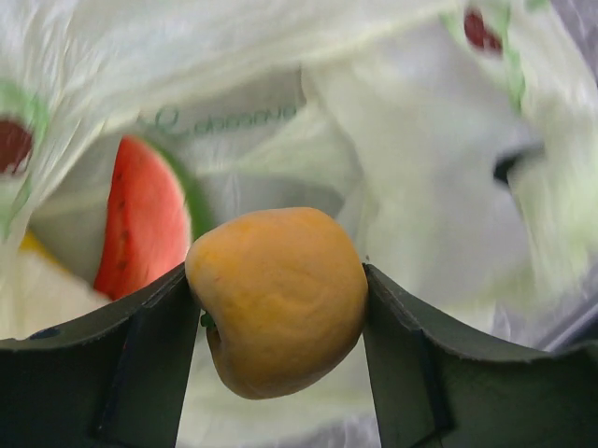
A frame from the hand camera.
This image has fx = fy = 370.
Operator: For a 2cm opening, is the yellow fruit at (x=277, y=275) narrow enough?
Robot: no
Operator: For this image, determine the depth of the bag. [centimeters] Answer in a sentence.
Robot: Measured from the camera, the bag is 27.6cm away.
Operator: Compare the depth of the yellow fruit at (x=277, y=275) and the red watermelon slice; which is closer to the camera? Answer in a sentence.
Robot: Of the yellow fruit at (x=277, y=275) and the red watermelon slice, the lower depth value goes to the yellow fruit.
